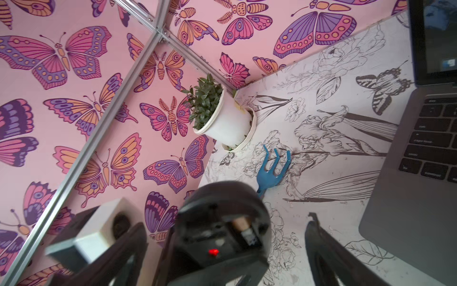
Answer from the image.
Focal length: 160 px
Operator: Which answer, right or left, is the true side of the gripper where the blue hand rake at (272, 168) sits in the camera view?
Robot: Right.
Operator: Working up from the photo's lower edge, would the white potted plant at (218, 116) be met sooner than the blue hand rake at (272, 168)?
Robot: No.
